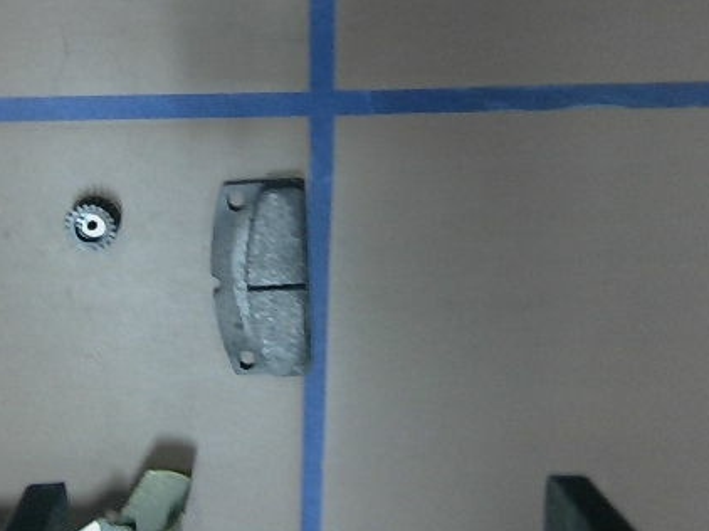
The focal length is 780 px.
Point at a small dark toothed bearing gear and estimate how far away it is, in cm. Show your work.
Location: (93, 222)
Edge pixels: (75, 241), (113, 203)
Size in the image = √((113 − 75)² + (241 − 203)²) = 54 px
True size ≈ 2.2 cm
Depth = focal length × true size / size in the image = 780 × 2.2 / 54 = 31.8 cm
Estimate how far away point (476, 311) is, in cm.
34.0
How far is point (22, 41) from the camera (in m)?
0.306
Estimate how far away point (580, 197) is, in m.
0.322
